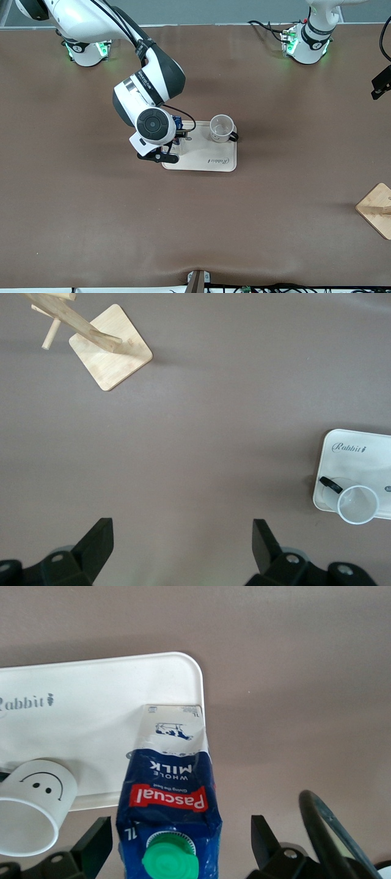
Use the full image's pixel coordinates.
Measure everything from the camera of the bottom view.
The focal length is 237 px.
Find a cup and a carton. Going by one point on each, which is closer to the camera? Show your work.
Cup: pixel (30, 818), depth ≈ 30.3 cm
Carton: pixel (168, 787), depth ≈ 17.2 cm
Compare the depths: 17.2 < 30.3
Closer: carton
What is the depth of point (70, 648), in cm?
27.6
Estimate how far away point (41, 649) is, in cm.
27.4
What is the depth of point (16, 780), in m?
0.286
